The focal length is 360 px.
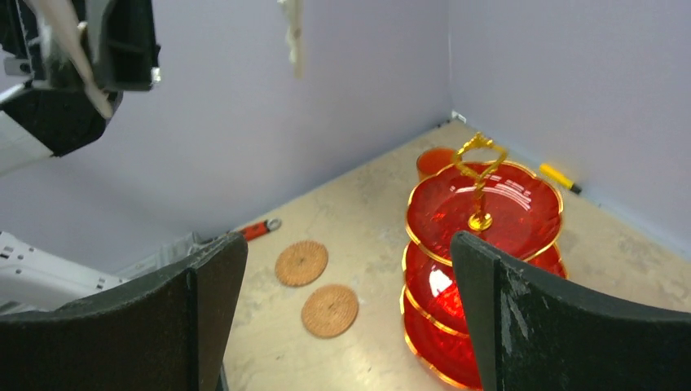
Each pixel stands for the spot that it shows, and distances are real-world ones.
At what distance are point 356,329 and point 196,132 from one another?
48.9 centimetres

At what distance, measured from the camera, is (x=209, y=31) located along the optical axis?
61.7cm

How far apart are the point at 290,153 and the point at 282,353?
44.0 cm

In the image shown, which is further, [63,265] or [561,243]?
[561,243]

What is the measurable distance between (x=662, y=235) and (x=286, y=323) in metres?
0.64

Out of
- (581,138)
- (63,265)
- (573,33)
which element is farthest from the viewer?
(581,138)

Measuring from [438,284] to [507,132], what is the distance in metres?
0.54

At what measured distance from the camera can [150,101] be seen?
25.09 inches

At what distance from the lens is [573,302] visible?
71mm

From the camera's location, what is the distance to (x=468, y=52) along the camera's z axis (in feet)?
2.64

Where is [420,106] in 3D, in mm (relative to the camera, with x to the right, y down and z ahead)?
(177, -246, 914)

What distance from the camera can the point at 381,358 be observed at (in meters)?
0.53

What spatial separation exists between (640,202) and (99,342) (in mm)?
747

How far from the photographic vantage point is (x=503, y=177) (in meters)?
0.37

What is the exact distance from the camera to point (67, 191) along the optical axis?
2.172 feet

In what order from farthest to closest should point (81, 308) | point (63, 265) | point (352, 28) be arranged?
point (352, 28) → point (63, 265) → point (81, 308)

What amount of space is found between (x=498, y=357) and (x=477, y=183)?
27.2 cm

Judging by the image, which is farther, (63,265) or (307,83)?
(307,83)

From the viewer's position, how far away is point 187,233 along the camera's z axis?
826 millimetres

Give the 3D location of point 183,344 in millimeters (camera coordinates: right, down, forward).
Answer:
(-46, 39, 95)

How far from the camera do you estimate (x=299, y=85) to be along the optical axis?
74.4 cm

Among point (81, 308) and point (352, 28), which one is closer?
point (81, 308)

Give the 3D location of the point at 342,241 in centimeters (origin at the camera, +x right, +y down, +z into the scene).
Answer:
(-2.0, 8.1, 71.4)
